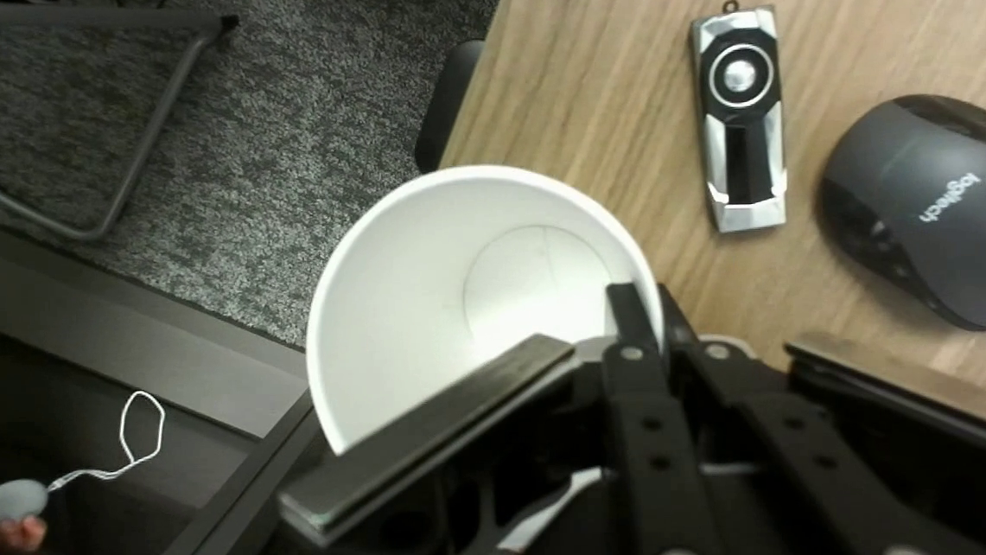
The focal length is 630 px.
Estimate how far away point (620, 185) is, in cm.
26.2
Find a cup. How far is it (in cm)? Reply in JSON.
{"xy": [394, 289], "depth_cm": 19.6}
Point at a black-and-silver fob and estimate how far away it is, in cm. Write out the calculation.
Location: (744, 150)
Endpoints: (701, 119), (781, 112)
Span in the image = sqrt((781 - 701)**2 + (119 - 112)**2) = 80 px
Real span ~ 2.8 cm
Distance from the camera = focal length * real span / span in the image = 630 * 2.8 / 80 = 22.1 cm
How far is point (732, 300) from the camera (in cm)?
27.1
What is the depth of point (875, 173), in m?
0.223
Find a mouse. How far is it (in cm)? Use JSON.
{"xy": [956, 212], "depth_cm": 21.0}
